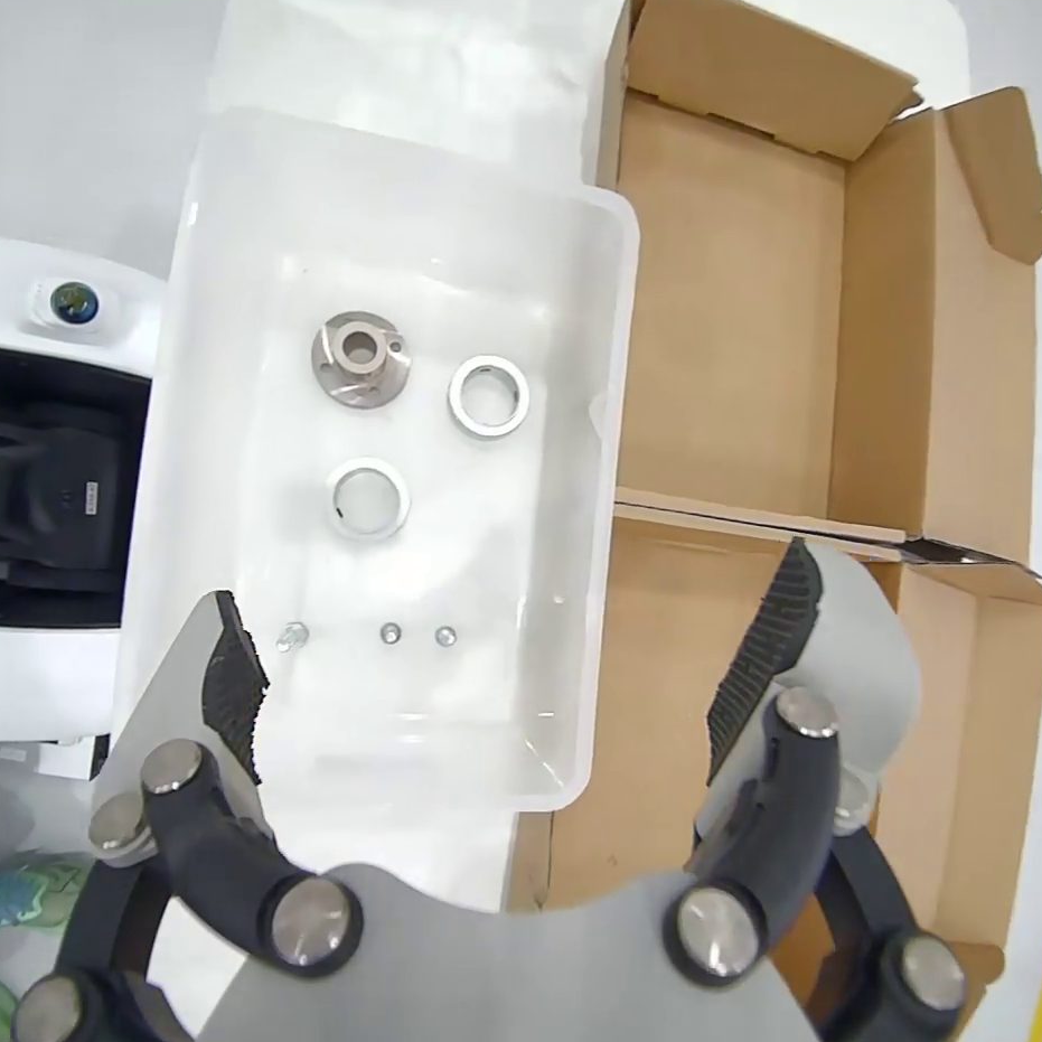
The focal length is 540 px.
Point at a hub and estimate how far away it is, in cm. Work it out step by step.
Location: (360, 360)
Edge pixels: (312, 360), (410, 360)
Span in the image = 410 - 312 = 98 px
Real span ≈ 5.4 cm
Distance = focal length · real span / span in the image = 540 · 5.4 / 98 = 29.8 cm
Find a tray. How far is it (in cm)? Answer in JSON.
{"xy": [616, 266], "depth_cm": 26.5}
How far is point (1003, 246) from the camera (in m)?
0.471
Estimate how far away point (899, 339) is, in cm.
36.0
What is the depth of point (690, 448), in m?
0.367
